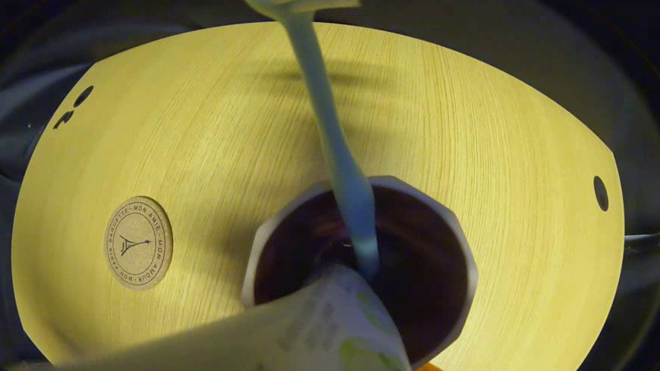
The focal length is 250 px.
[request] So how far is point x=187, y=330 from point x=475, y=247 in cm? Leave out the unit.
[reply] 25.9
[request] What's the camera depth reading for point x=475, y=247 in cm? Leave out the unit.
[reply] 17.3
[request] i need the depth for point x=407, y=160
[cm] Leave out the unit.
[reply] 19.6
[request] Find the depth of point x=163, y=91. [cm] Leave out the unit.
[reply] 22.7
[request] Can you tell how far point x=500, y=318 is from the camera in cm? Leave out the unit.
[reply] 15.2
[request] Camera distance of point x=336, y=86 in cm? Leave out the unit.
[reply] 22.1
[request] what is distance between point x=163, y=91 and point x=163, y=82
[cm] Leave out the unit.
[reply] 2.3
